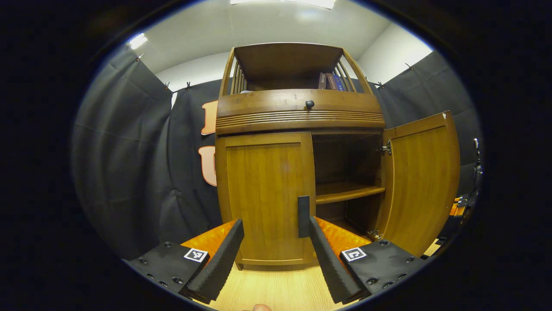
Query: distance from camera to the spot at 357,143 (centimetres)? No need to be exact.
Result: It's roughly 54 centimetres from the lens.
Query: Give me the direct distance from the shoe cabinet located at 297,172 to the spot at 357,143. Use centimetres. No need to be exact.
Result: They're about 39 centimetres apart.
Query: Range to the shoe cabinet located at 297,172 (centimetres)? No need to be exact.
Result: 34 centimetres, roughly.
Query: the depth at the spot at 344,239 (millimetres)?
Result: Its depth is about 84 millimetres.
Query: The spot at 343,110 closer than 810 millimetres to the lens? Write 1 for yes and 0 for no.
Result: 1
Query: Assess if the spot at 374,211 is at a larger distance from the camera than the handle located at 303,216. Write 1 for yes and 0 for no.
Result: 1
